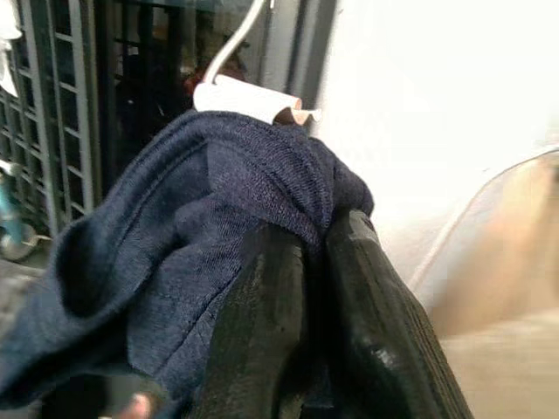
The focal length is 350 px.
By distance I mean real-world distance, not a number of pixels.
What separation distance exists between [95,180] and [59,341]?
3.659 ft

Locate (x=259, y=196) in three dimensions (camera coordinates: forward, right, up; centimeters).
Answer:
(8.2, -0.5, 0.2)

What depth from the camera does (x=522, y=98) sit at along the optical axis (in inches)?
16.89

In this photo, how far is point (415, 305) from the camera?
6.2 centimetres

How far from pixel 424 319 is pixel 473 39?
1.637 feet

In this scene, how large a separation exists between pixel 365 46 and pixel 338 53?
0.046m

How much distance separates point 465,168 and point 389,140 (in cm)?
11.6

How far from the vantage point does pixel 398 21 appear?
49.2 cm

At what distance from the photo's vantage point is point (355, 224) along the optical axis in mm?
78

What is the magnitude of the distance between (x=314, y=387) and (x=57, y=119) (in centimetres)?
131.4

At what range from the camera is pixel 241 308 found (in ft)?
0.202

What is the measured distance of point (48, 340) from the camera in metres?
0.116

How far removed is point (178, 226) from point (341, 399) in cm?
6.6

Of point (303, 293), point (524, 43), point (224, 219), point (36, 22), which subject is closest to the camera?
point (303, 293)

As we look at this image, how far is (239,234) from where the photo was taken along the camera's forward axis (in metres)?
0.089

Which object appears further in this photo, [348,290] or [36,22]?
[36,22]

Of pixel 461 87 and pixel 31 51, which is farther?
pixel 31 51

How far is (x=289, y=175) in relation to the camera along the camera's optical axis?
0.259ft

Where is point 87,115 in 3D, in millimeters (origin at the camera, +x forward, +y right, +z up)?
(1026, -558, 261)

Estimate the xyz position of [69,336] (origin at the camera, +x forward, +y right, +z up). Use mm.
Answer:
(113, -67, -42)

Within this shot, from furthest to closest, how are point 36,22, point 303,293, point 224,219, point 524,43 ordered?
point 36,22 → point 524,43 → point 224,219 → point 303,293

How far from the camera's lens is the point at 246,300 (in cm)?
6.2

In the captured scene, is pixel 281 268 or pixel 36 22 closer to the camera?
pixel 281 268
